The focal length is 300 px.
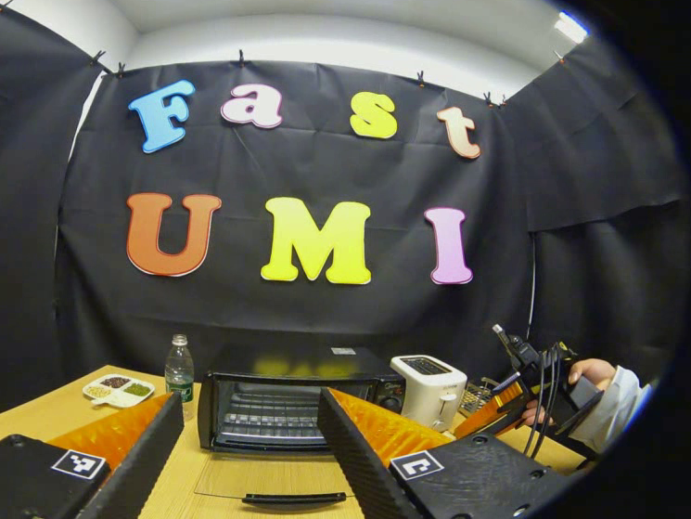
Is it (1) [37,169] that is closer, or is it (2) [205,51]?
(1) [37,169]

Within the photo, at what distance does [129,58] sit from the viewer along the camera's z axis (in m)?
0.806

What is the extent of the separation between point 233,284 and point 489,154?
3.743 ft

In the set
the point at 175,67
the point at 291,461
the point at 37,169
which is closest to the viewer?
the point at 291,461

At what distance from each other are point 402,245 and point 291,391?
23.91 inches

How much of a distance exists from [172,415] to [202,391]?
0.312 m

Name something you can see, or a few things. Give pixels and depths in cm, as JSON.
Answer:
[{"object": "electric oven", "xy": [287, 395], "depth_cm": 58.2}]

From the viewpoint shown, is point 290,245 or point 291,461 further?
point 290,245

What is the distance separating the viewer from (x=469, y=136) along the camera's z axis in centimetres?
109.3

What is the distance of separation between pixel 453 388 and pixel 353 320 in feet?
1.434

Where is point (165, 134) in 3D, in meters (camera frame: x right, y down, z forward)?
(-0.582, -0.509, 0.800)

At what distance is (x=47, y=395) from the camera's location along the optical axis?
314 mm

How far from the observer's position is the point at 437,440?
0.090 metres

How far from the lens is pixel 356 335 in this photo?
881 millimetres

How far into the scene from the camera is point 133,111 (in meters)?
0.763

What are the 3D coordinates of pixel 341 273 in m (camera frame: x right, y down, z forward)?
(-0.010, 0.047, 0.899)

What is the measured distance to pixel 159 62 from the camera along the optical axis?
2.777 feet

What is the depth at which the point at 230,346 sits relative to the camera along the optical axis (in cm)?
52.5
